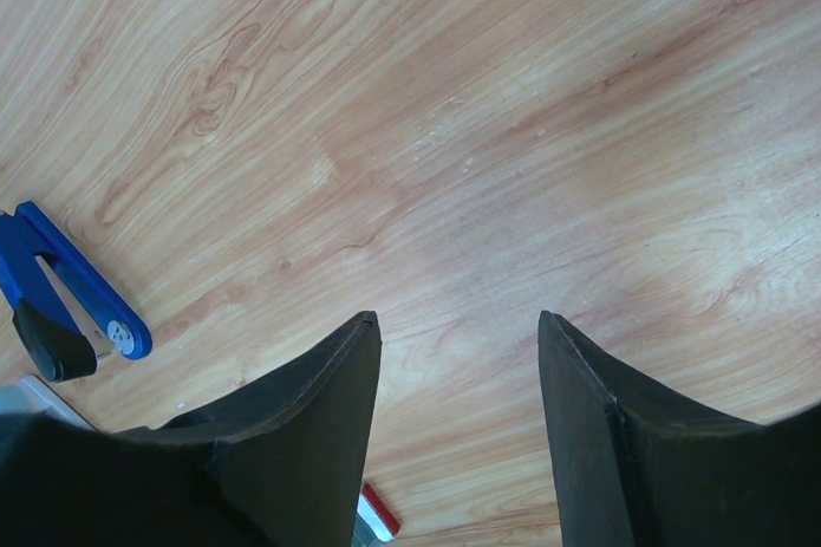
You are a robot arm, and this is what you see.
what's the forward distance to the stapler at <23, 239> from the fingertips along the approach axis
6.5 inches
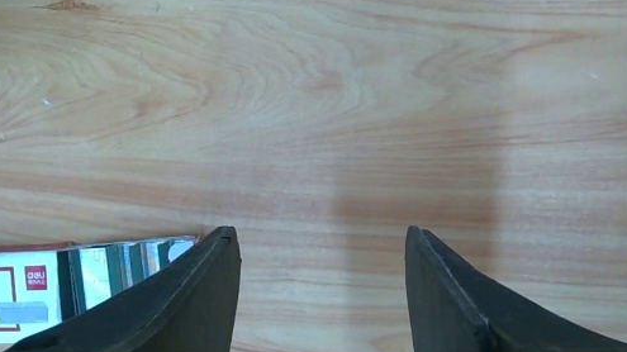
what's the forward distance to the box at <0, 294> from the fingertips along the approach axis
0.9 inches
